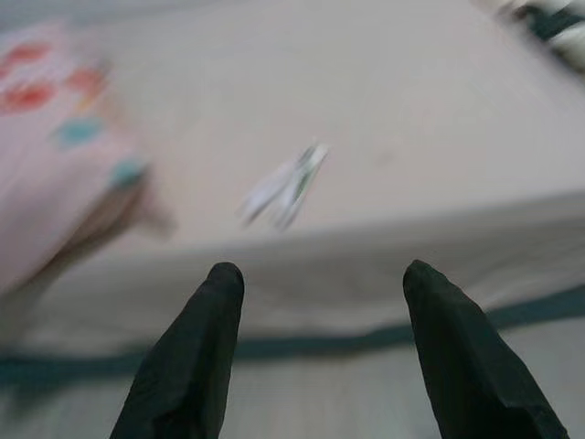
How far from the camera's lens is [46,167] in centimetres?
44.8

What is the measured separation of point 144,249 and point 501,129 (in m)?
0.526

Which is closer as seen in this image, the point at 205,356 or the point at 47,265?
the point at 205,356

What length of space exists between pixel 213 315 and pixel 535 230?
1.660ft

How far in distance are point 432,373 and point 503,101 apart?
595 millimetres

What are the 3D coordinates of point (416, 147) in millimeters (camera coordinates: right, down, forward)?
(173, -103, 535)

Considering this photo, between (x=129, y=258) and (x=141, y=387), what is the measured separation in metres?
0.491

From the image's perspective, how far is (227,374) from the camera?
0.276 ft

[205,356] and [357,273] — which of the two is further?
[357,273]

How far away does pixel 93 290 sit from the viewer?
52.2 centimetres

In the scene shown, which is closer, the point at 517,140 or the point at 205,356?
the point at 205,356

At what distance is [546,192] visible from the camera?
17.73 inches

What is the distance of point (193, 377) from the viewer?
63 mm

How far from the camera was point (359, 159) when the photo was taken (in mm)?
541

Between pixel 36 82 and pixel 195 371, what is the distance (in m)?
0.676

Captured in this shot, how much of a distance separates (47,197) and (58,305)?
0.183m

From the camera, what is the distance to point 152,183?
1.913 feet

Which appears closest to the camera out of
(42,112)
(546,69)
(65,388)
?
(42,112)

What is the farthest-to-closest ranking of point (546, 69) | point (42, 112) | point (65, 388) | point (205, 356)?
point (65, 388), point (546, 69), point (42, 112), point (205, 356)

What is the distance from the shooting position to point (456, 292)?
8.6 centimetres

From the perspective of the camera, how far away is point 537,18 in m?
0.605

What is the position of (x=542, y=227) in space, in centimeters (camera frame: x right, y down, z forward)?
(30.9, 0.9, 46.6)

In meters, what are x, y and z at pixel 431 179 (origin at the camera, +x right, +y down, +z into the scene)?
(0.181, -0.053, 0.495)
